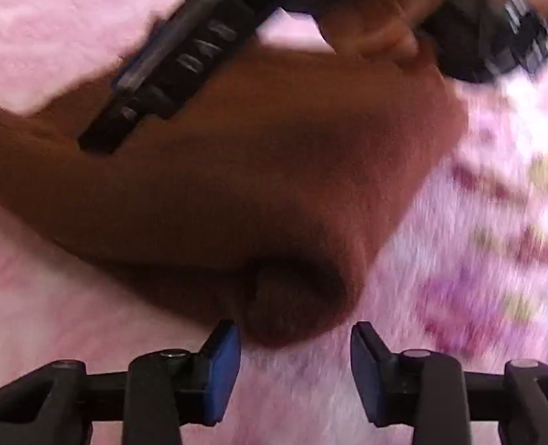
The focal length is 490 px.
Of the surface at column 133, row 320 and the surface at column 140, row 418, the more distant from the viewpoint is the surface at column 133, row 320.
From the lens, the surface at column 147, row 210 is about 22 cm away.
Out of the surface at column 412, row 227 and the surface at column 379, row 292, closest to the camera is the surface at column 379, row 292.
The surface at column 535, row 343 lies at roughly 21 cm from the camera.
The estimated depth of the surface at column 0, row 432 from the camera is 7 cm.
